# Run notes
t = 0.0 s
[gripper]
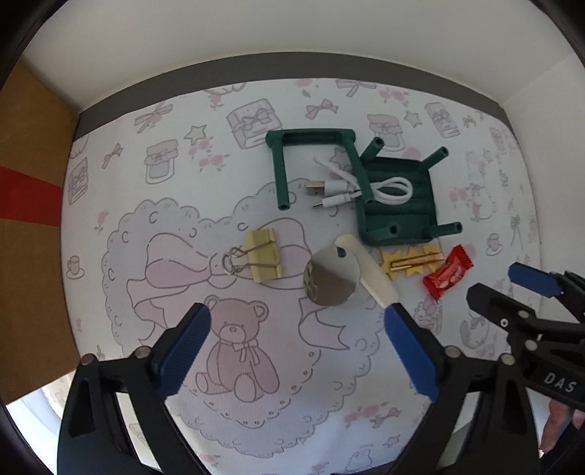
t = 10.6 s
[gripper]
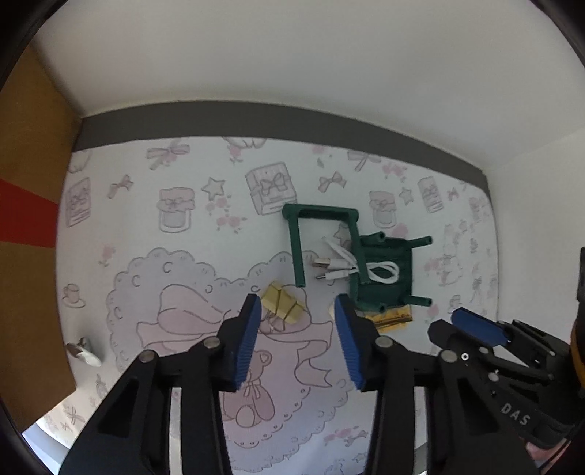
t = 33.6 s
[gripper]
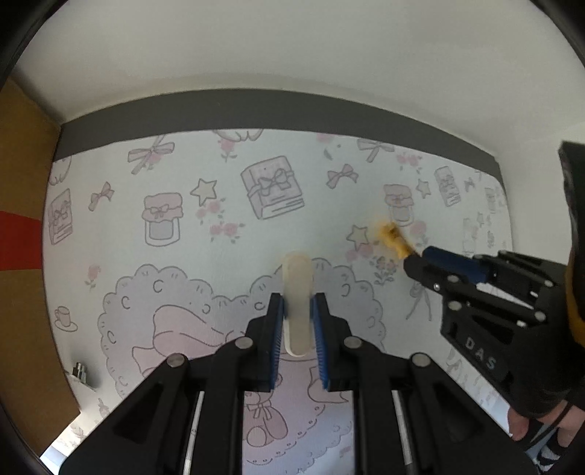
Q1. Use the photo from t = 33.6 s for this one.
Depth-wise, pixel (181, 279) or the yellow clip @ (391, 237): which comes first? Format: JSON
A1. {"result": "pixel (181, 279)"}

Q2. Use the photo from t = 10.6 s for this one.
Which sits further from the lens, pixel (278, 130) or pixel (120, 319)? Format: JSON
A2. {"result": "pixel (278, 130)"}

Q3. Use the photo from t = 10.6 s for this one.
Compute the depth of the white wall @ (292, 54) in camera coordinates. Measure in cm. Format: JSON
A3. {"result_cm": 12.8}

